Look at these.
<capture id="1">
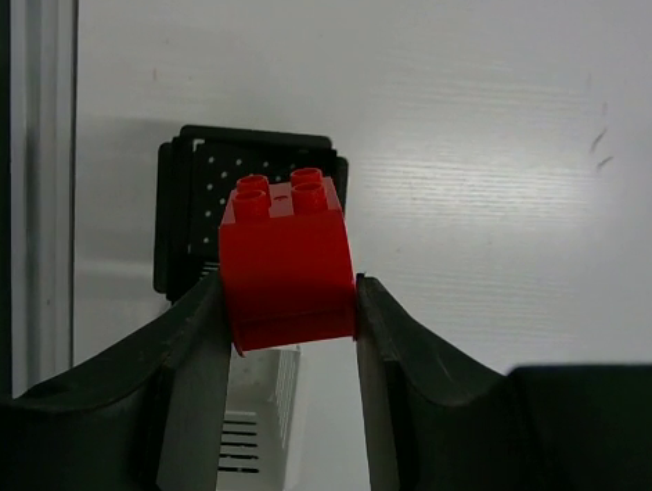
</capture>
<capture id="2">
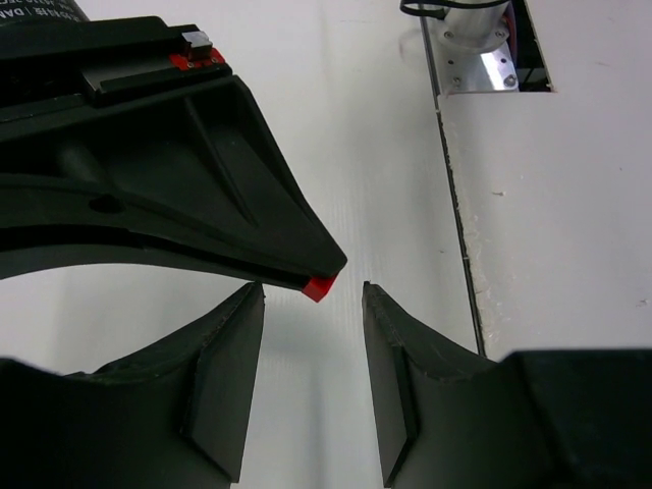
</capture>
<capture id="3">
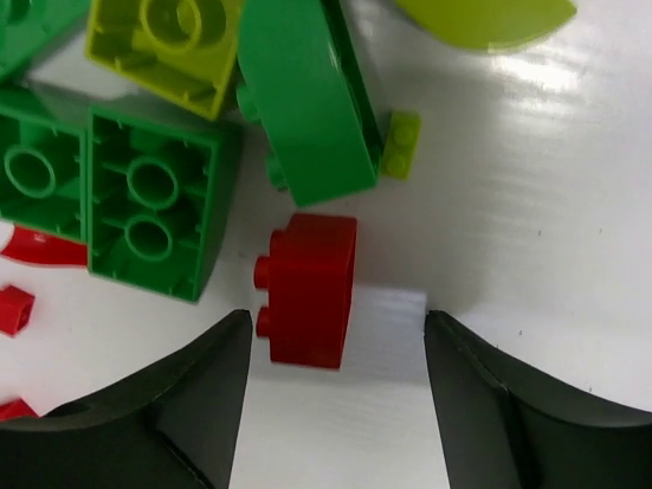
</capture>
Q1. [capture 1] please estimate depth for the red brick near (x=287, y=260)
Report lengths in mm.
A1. 137

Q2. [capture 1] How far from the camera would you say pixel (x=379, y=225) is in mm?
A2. 366

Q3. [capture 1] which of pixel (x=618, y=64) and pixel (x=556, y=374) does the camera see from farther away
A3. pixel (x=618, y=64)

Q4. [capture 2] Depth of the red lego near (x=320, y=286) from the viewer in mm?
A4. 148

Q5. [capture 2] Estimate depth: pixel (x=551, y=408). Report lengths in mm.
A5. 32

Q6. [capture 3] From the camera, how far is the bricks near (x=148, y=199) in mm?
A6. 119

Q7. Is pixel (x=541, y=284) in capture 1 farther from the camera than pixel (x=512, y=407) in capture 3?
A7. Yes

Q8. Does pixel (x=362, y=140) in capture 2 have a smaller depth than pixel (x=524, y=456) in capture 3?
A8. No

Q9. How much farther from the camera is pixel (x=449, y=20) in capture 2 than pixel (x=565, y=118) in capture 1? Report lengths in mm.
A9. 67

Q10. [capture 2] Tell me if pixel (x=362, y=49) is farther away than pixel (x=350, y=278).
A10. Yes

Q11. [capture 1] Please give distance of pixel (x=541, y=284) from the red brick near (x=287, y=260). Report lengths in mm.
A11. 302

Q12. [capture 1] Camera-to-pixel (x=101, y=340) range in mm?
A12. 351

